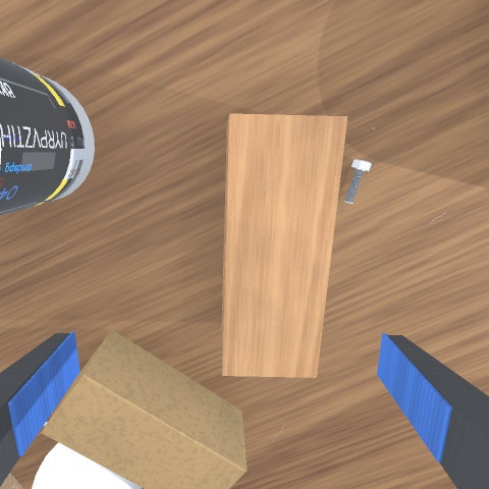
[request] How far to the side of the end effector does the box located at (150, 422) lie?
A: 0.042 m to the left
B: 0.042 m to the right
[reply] A
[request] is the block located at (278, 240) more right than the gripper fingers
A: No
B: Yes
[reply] B
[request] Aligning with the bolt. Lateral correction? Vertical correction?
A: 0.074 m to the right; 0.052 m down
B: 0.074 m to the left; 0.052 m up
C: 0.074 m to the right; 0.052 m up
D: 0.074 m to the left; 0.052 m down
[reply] C
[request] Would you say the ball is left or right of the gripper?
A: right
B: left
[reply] B
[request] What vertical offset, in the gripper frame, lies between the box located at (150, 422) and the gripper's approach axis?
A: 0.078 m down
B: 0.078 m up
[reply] A
